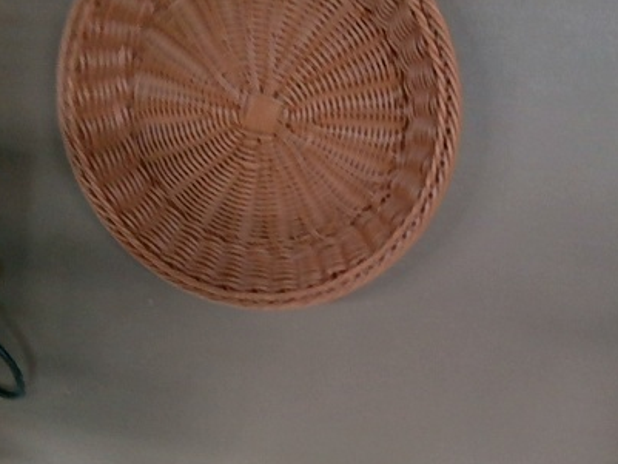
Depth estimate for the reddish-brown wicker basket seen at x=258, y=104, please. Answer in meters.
About 0.474 m.

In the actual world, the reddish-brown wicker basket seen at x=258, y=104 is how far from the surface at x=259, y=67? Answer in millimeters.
About 27 mm, straight-line.

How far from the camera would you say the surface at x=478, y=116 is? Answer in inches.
It's 18.6 in away.

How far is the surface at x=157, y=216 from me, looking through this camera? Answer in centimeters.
Estimated at 49.7 cm.

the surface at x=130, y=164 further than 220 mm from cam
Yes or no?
Yes

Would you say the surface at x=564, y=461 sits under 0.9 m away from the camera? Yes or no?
Yes

